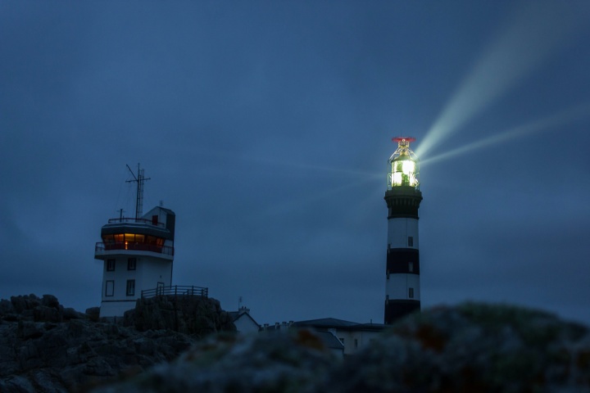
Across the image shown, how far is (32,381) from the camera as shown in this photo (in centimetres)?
4947

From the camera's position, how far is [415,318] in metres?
5.56

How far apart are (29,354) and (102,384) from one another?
173 ft

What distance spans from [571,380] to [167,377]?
2989mm

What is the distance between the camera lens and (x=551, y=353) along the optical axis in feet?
16.3

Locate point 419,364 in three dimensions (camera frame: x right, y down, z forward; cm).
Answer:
(97, 131, 518)

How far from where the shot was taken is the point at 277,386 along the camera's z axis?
516cm

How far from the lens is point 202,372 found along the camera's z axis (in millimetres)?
5121

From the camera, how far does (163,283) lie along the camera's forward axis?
3004 inches

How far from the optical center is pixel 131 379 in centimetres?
519

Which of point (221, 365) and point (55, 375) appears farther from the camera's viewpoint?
point (55, 375)

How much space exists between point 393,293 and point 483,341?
6041cm

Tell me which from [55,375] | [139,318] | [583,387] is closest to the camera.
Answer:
[583,387]

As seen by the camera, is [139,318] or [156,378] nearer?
[156,378]

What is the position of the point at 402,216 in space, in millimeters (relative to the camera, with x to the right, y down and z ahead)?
(10881, 2027, 67438)

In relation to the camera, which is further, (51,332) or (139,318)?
(139,318)

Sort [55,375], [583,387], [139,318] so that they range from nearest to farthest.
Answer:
[583,387]
[55,375]
[139,318]

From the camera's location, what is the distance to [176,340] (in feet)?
189

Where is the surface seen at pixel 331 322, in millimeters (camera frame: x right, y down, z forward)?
(3928, 13549, 71938)

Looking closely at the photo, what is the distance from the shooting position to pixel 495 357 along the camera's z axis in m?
5.04

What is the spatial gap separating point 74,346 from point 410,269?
3140 centimetres

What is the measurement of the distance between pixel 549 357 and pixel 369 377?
4.42 ft

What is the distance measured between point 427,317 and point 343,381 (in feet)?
2.88
